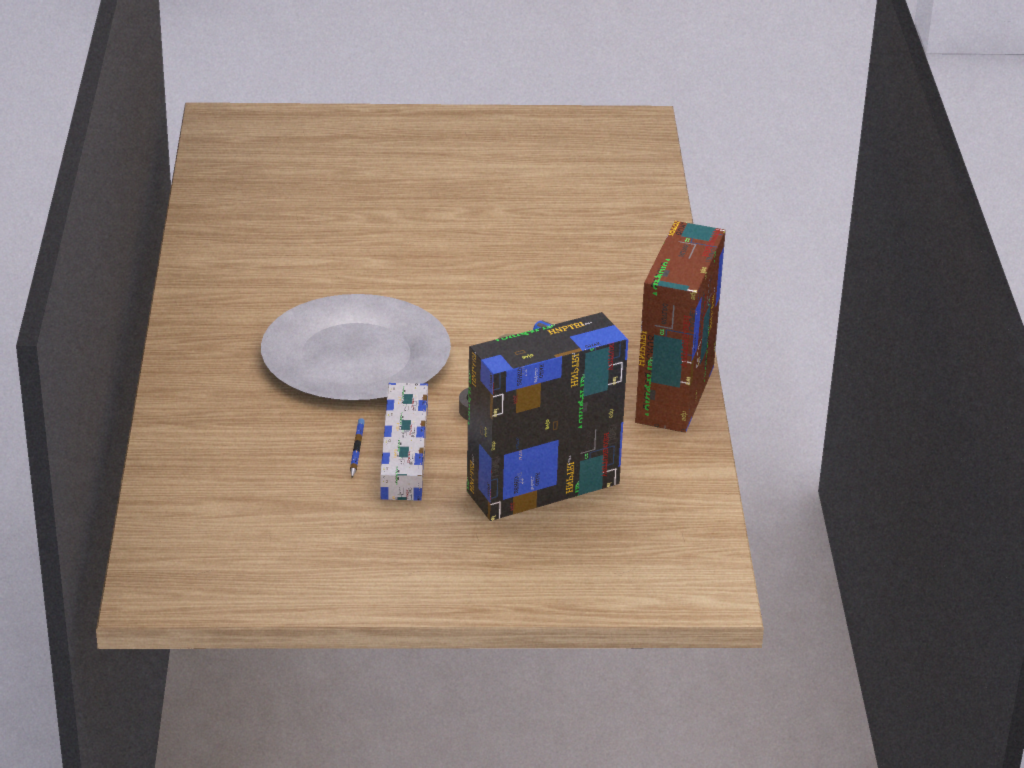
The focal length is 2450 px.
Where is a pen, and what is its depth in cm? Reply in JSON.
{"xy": [357, 446], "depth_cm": 285.0}
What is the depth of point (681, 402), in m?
2.877
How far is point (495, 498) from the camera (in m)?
2.736
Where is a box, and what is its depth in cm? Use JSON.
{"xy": [404, 442], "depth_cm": 281.0}
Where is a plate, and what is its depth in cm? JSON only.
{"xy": [354, 346], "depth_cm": 302.7}
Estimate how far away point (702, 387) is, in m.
2.957
